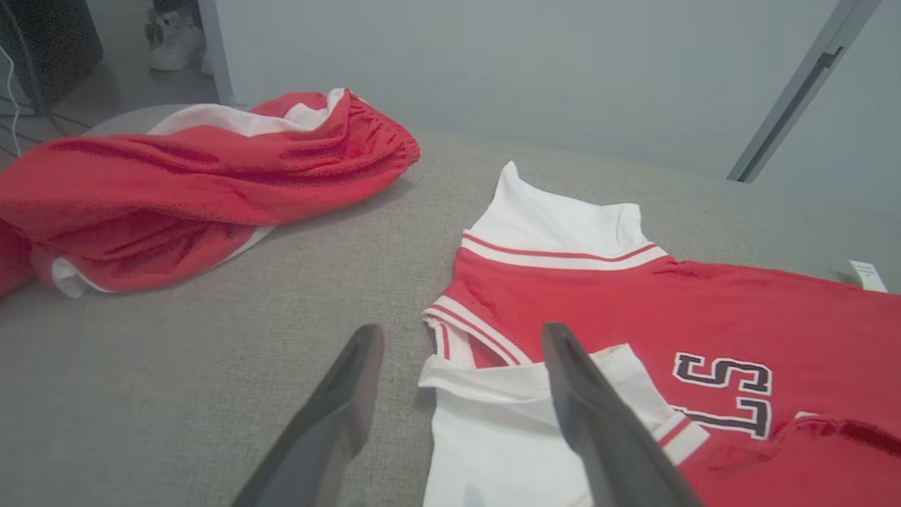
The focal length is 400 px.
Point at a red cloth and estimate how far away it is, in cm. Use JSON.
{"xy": [142, 205], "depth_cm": 19.5}
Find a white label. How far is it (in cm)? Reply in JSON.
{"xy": [865, 270], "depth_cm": 35.6}
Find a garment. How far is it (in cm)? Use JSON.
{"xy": [822, 372], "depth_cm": 25.9}
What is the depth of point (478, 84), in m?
0.69
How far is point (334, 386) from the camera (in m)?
0.08
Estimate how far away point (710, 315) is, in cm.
27.7
